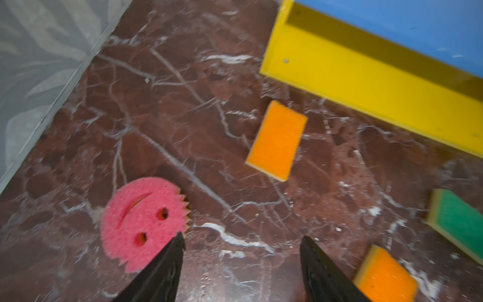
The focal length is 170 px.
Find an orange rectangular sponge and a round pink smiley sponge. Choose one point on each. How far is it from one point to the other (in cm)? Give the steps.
Orange rectangular sponge: at (277, 141), depth: about 27.9 cm
Round pink smiley sponge: at (145, 217), depth: about 20.8 cm
Offset in the image plane: about 20.1 cm
Depth offset = 27.9 - 20.8 = 7.1 cm
Distance = sqrt(offset in the image plane^2 + depth offset^2) = sqrt(20.1^2 + 7.1^2) = 21.3 cm
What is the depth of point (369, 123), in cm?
34.0
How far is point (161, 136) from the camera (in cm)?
27.6
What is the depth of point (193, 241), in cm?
24.4
